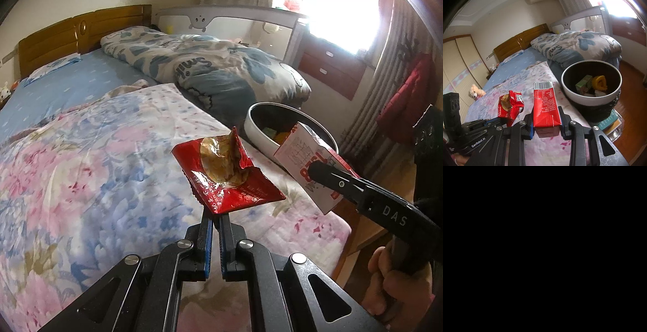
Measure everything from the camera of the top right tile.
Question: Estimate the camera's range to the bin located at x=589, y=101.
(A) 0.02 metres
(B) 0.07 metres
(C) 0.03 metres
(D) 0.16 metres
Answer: D

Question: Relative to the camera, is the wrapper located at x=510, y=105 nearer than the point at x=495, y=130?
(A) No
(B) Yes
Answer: A

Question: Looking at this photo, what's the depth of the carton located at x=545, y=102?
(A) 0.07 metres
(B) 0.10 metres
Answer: B

